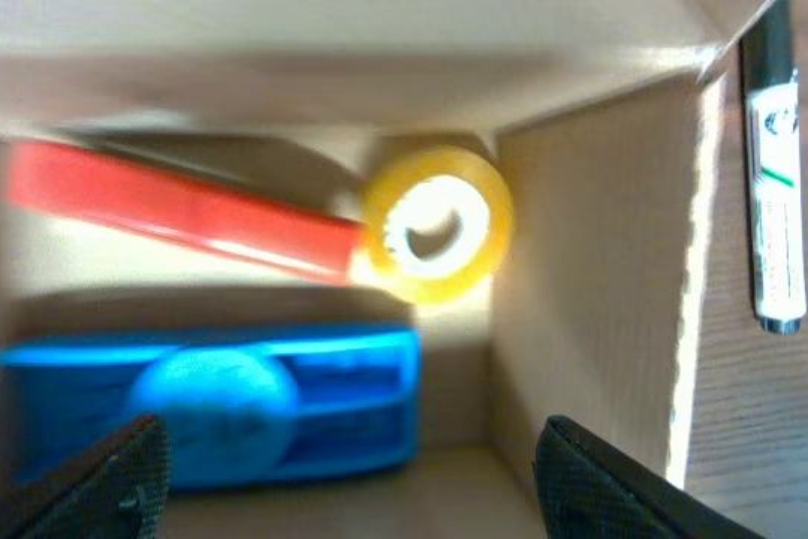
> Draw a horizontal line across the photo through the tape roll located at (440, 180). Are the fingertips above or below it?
In the photo, the fingertips are below the tape roll located at (440, 180).
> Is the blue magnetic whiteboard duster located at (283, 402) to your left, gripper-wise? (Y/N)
Y
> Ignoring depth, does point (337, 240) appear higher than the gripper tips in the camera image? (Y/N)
Y.
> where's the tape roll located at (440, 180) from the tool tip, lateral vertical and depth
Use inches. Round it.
The move is 1 inch right, 1 inch up and 4 inches forward.
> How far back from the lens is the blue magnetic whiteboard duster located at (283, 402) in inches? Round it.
Looks like 7 inches.
